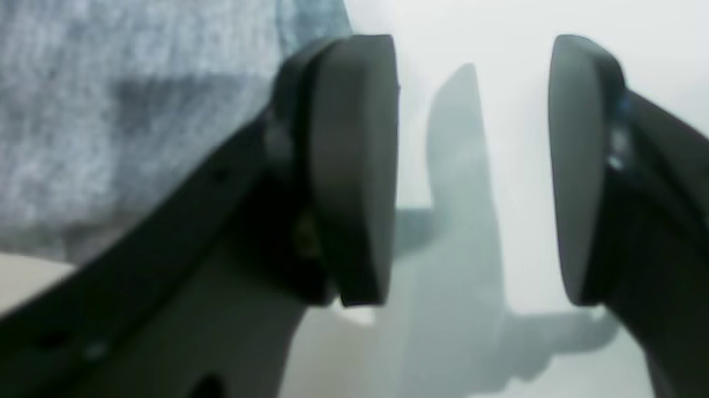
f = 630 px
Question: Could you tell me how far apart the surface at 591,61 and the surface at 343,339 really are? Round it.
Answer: around 11cm

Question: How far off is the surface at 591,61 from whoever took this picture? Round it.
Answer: around 8cm

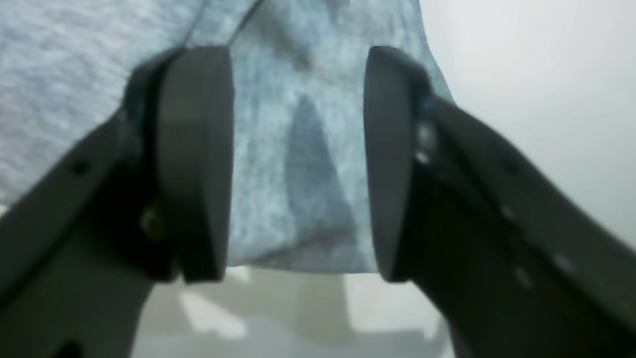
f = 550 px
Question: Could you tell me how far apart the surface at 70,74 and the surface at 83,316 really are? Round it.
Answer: around 9cm

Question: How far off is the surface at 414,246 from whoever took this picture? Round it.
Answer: around 9cm

